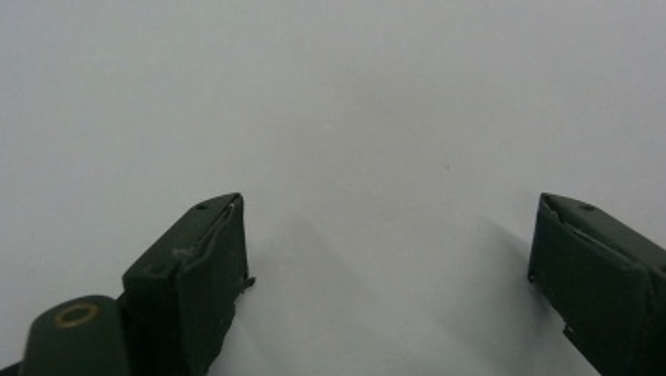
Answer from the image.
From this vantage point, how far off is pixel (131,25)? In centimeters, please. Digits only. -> 15.8
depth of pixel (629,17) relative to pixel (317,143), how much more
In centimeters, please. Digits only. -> 2.8
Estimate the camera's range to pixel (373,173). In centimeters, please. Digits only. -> 12.4
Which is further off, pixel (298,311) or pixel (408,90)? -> pixel (408,90)
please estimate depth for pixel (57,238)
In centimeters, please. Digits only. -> 11.5
